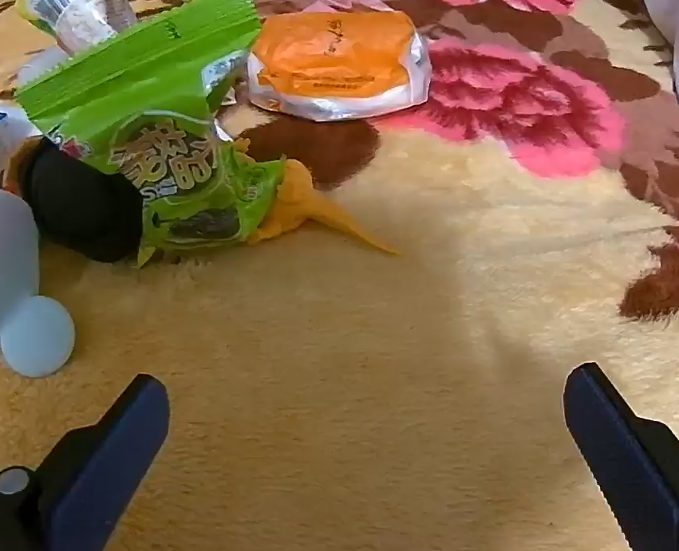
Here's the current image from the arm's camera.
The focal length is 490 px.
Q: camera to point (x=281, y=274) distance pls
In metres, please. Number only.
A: 0.214
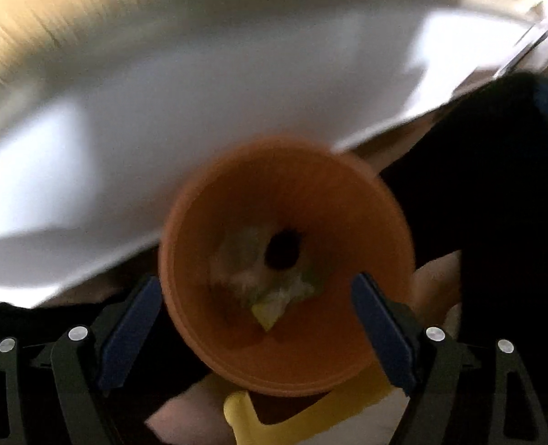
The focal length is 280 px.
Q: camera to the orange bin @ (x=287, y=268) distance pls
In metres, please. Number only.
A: 0.447
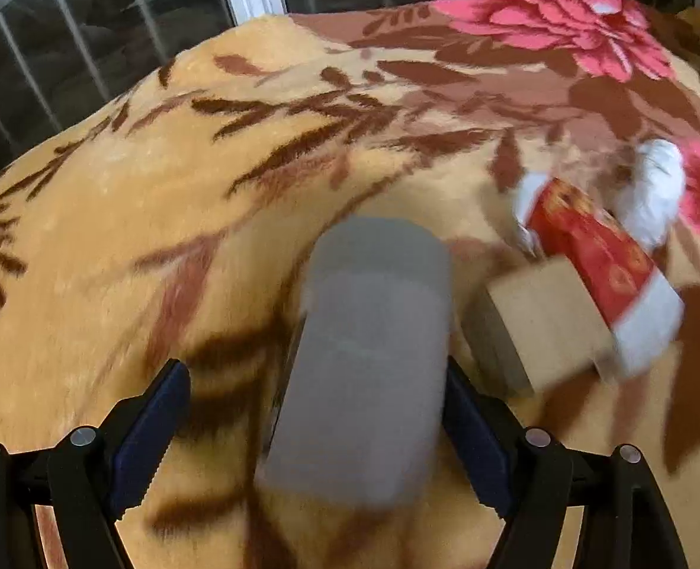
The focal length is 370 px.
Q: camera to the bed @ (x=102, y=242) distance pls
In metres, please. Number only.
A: 0.179
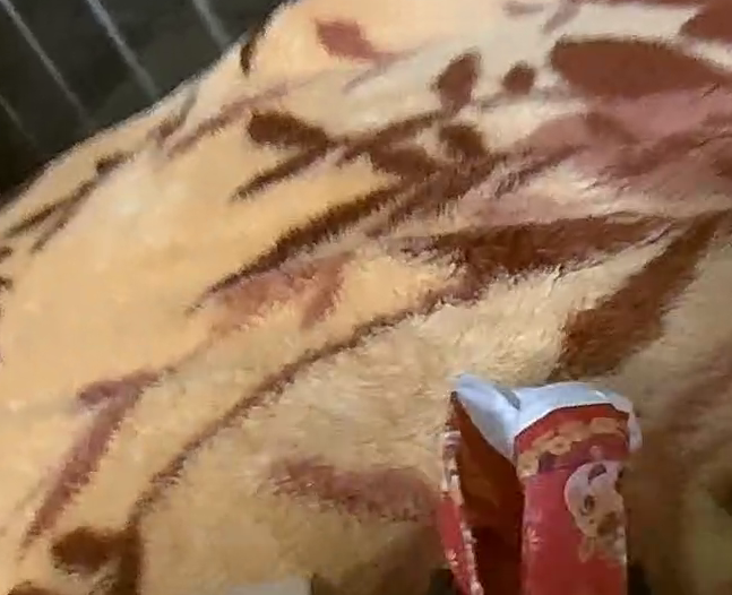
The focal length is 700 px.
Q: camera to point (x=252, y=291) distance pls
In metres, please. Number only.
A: 0.242
